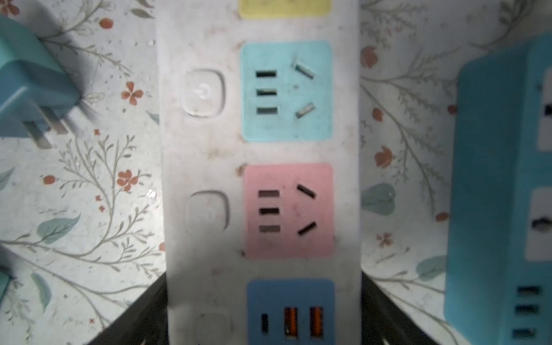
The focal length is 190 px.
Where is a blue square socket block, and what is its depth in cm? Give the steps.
Pixel: (286, 71)
Edge pixels: (242, 92), (332, 90)
Size in pixels = √((332 - 242)² + (92 - 90)²) = 90 px
Real size ≈ 3.3 cm
Distance from the camera = focal length · real size / size in pixels = 190 · 3.3 / 90 = 7.0 cm
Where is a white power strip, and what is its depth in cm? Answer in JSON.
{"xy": [259, 80], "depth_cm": 7.1}
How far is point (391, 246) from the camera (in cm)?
12.5
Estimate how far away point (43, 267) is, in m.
0.130
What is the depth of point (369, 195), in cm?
12.1
